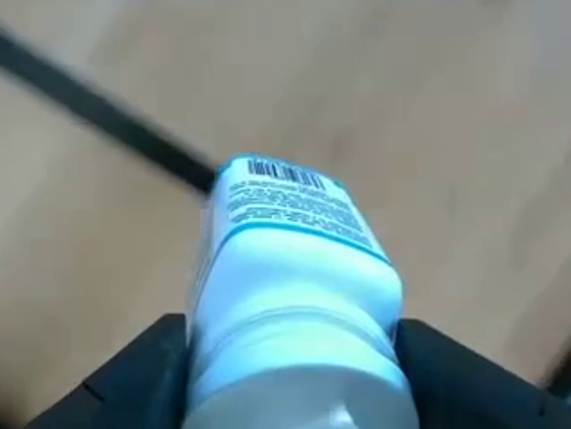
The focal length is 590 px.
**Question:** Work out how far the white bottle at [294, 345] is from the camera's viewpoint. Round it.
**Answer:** Looks like 0.09 metres.

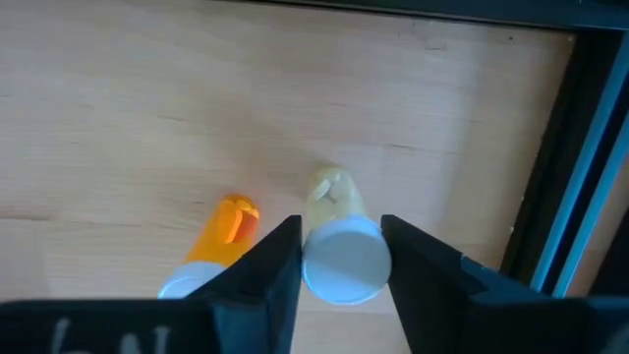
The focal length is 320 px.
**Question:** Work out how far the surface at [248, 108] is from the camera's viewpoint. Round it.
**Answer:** Looks like 0.14 metres.

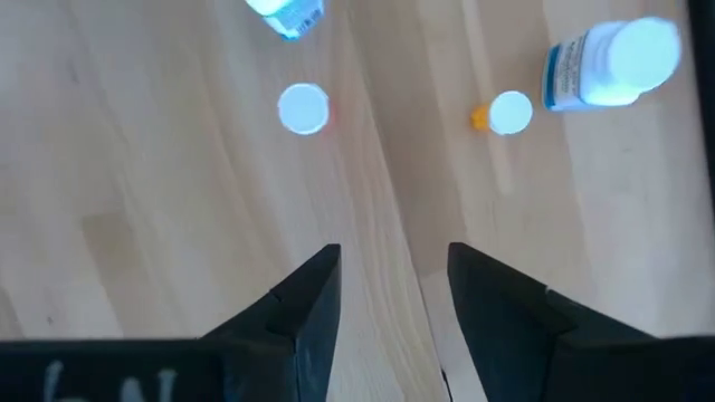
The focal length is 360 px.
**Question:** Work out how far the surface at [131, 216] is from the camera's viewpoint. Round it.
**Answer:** Looks like 0.32 metres.

